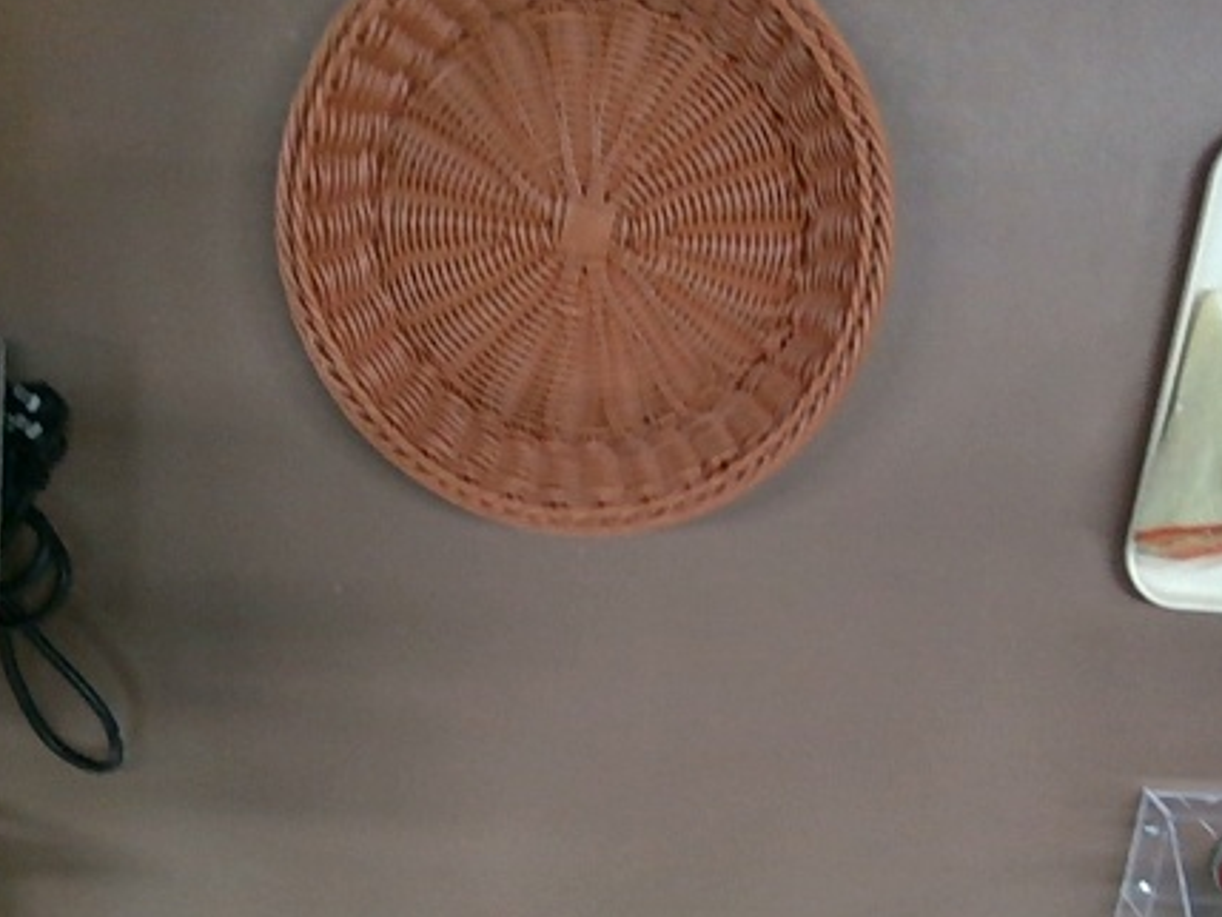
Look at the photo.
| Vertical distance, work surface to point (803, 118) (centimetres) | 3 |
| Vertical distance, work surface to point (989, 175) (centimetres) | 0 |
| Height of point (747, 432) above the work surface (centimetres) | 4 |
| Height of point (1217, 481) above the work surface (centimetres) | 5 |
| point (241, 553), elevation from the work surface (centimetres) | 0 |
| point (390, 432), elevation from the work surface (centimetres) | 5 |
